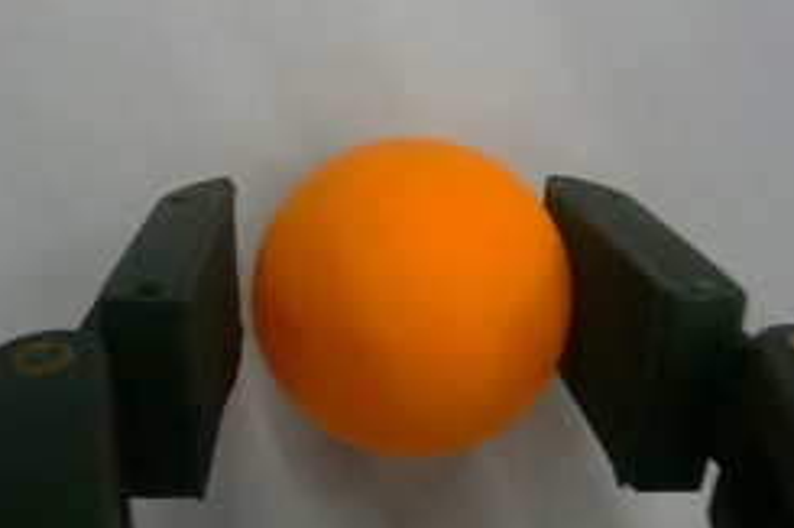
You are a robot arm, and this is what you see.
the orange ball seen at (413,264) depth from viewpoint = 7.8 cm
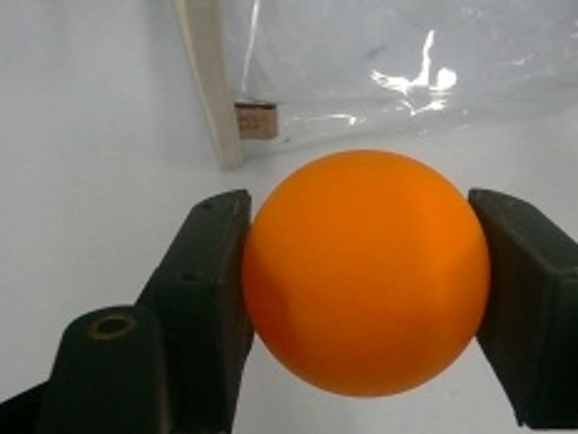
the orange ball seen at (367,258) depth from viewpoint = 8.9 cm
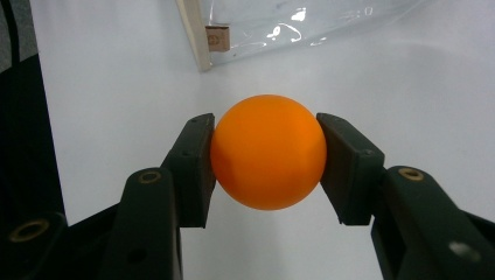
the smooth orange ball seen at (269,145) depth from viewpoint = 8.8 cm
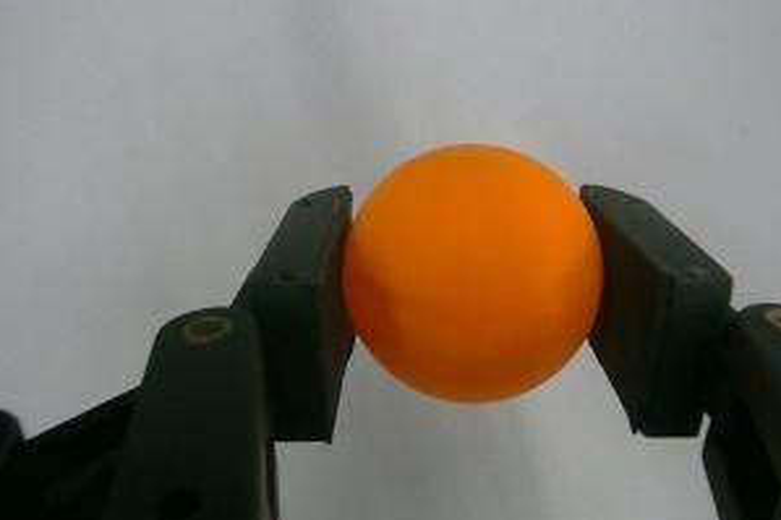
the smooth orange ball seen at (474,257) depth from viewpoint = 8.8 cm
